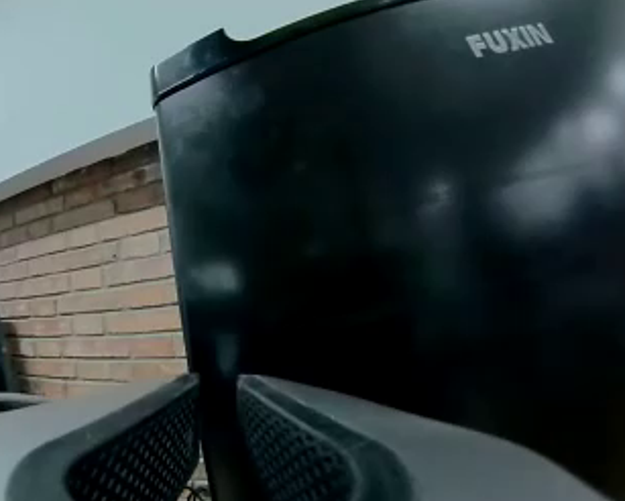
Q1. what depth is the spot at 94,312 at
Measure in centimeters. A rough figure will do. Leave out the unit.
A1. 64

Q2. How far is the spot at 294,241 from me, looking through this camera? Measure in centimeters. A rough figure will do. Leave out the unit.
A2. 14

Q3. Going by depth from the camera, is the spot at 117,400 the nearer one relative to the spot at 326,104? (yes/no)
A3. Yes

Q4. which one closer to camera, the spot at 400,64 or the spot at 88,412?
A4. spot at 88,412

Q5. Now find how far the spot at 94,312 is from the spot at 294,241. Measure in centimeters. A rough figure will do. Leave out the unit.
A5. 74

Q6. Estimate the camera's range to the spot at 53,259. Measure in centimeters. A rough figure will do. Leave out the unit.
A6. 66

